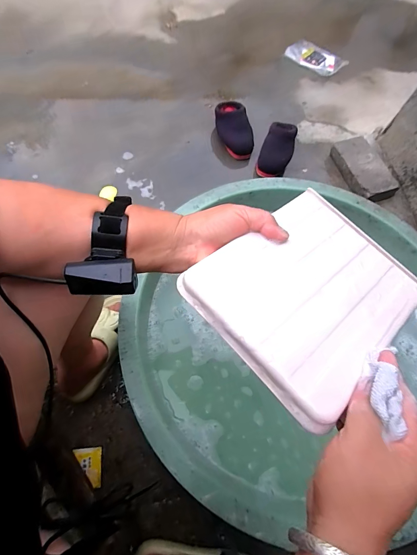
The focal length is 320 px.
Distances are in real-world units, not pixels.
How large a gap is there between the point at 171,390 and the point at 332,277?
441 millimetres

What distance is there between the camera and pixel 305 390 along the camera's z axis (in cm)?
26.6

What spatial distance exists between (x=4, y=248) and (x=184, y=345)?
45.6 cm

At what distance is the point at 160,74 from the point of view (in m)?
1.337

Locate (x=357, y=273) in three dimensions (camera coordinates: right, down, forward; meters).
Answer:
(0.156, -0.004, 0.350)

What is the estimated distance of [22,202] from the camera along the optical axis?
11.76 inches

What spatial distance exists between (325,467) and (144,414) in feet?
1.280

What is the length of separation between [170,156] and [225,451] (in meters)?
0.905

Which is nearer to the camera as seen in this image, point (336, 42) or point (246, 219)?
point (246, 219)

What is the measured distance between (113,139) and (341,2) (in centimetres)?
131.5

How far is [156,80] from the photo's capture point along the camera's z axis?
124.4 cm

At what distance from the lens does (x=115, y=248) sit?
0.324 m

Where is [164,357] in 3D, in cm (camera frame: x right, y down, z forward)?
(-9.8, 17.3, 67.7)

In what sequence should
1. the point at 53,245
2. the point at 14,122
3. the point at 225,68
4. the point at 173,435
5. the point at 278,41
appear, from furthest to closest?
the point at 278,41
the point at 225,68
the point at 14,122
the point at 173,435
the point at 53,245

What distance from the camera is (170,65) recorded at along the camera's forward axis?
134.5cm

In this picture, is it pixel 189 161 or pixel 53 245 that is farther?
pixel 189 161

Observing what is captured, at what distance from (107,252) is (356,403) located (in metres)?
0.262

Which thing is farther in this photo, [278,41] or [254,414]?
[278,41]

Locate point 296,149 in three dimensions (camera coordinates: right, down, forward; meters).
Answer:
(0.310, -0.457, 1.159)

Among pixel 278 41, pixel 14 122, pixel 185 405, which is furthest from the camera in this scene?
pixel 278 41

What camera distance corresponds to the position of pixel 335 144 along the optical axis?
1.099m

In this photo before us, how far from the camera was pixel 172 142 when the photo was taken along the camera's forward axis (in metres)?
1.099

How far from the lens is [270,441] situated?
0.632 meters
